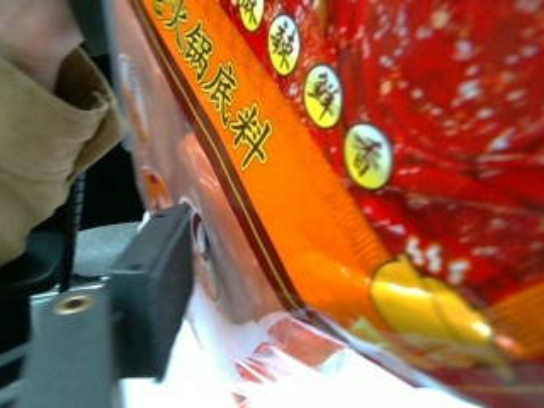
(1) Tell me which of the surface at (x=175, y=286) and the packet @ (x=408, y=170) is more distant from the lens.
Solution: the surface at (x=175, y=286)
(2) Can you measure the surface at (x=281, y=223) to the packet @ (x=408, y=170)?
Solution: 1.2 inches
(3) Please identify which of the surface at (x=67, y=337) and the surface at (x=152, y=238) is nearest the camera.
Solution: the surface at (x=67, y=337)
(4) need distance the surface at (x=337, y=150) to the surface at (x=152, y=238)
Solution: 1.9 inches
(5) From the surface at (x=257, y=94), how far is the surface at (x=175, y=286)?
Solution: 1.9 inches
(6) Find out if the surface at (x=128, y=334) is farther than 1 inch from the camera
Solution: yes
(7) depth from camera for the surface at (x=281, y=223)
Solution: 3.1 inches
